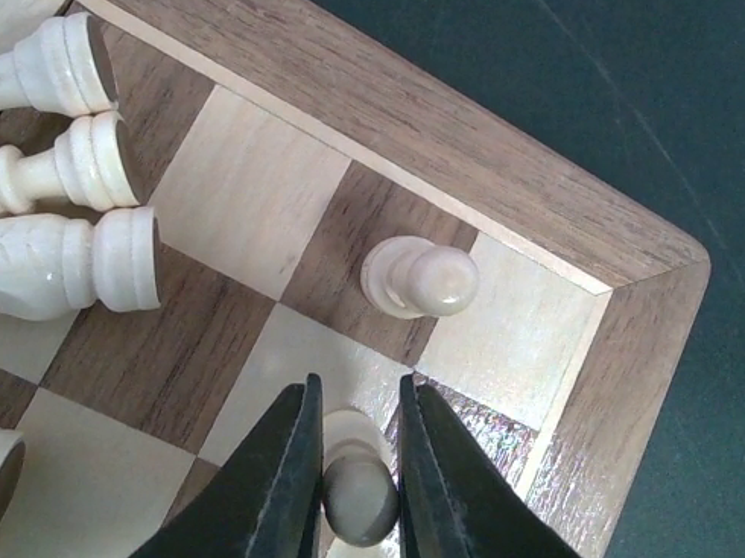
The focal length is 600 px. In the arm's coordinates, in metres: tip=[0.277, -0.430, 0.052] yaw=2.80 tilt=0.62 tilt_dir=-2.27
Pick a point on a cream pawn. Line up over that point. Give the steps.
Cream pawn: at (359, 499)
Where the gripper would land: (346, 400)
Gap right in the image ≈ -0.003 m
Gap up in the image ≈ -0.010 m
Image right, in the arm's axes = (cos(yaw), sin(yaw)) = (cos(2.80), sin(2.80)) = (-0.942, 0.335)
Image up, in the arm's axes = (-sin(yaw), cos(yaw)) = (-0.335, -0.942)
Move = gap right · image right + gap up · image up = -0.003 · (-0.942, 0.335) + (-0.010) · (-0.335, -0.942) = (0.006, 0.008) m
Goal = tip + move = (0.277, -0.430) + (0.006, 0.008) = (0.283, -0.422) m
Length of the move = √(0.006² + 0.008²) = 0.010 m
Lined up to begin with (within 0.02 m)? 0.010 < 0.02, so yes
